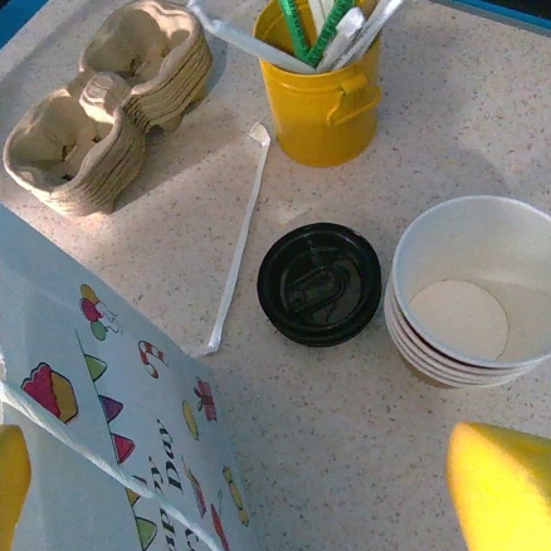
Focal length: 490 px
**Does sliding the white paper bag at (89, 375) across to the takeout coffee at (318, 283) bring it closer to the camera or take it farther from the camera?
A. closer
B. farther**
B. farther

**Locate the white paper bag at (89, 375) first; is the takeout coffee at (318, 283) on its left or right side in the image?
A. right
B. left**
A. right

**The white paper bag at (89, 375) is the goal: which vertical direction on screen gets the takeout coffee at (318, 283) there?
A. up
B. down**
B. down

